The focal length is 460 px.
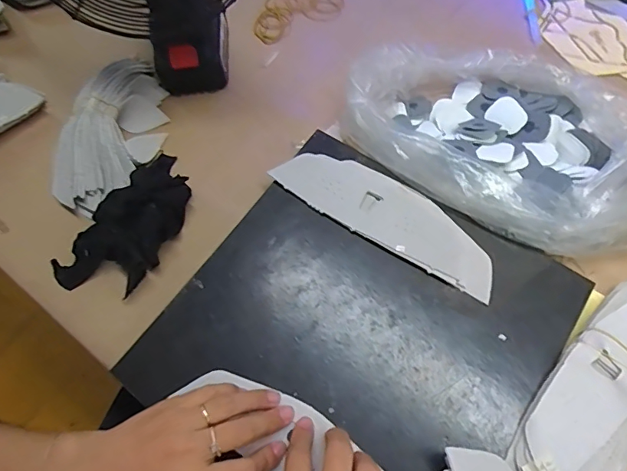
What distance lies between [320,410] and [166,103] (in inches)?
15.37

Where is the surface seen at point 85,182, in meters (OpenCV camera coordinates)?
(-0.232, -0.054, 0.468)

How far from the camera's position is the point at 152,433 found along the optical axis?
31.7cm

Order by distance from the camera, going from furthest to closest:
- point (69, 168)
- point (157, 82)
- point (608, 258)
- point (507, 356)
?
point (157, 82) → point (69, 168) → point (608, 258) → point (507, 356)

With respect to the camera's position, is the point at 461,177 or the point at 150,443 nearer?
the point at 150,443

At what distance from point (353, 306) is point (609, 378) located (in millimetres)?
203

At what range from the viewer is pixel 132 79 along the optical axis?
1.703ft

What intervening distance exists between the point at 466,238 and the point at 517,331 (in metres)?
0.090

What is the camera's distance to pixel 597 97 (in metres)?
0.453

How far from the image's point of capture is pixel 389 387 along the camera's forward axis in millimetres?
371

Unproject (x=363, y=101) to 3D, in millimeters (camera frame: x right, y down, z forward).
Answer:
(49, -131, 451)

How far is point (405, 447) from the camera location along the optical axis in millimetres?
353

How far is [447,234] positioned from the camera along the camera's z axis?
16.45 inches

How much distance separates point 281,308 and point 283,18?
1.288 feet

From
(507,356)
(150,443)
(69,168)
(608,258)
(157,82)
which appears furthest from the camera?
(157,82)

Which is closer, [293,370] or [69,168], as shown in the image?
[293,370]

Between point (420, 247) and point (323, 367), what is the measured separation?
13.6 cm

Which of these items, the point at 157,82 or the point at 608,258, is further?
the point at 157,82

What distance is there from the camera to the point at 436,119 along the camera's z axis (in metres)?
0.502

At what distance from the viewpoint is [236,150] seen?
20.00 inches

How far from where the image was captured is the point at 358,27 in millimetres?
587

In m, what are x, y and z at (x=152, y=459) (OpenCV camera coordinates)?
(-0.106, 0.147, 0.303)

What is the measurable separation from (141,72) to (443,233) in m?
0.383
